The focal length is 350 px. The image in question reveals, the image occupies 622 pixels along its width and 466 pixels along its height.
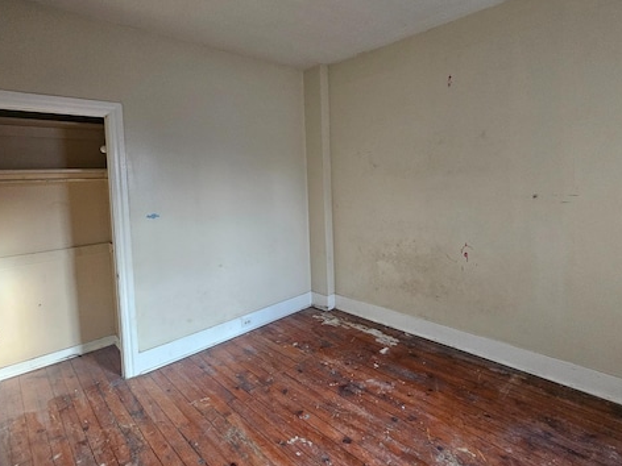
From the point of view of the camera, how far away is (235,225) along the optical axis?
344cm

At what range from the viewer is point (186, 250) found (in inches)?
122

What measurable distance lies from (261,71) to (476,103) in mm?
2065

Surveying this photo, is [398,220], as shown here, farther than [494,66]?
Yes

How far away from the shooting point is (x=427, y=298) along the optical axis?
10.6 ft

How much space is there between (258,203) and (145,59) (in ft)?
5.25

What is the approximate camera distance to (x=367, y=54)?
10.7 ft

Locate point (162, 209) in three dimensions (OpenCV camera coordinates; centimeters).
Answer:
(-122, -21, 292)

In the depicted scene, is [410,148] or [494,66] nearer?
[494,66]

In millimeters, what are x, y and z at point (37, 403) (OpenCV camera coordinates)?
(-1903, 1171, 2618)

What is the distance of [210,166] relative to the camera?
315 cm

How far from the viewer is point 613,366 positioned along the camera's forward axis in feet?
7.45

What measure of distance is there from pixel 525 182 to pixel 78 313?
12.7 ft

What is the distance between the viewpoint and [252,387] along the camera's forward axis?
2.68m

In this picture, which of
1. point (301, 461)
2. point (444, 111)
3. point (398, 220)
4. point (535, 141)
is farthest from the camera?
point (398, 220)

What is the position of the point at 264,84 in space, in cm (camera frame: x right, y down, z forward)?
(-48, -153, 345)

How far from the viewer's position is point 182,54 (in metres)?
2.85

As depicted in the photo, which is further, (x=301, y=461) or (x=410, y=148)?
(x=410, y=148)

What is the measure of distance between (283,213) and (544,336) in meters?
2.55

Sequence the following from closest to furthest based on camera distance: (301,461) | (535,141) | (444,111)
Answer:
(301,461)
(535,141)
(444,111)

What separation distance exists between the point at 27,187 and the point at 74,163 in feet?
1.86

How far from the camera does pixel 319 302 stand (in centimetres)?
417

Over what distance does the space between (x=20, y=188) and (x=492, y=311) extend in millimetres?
3953
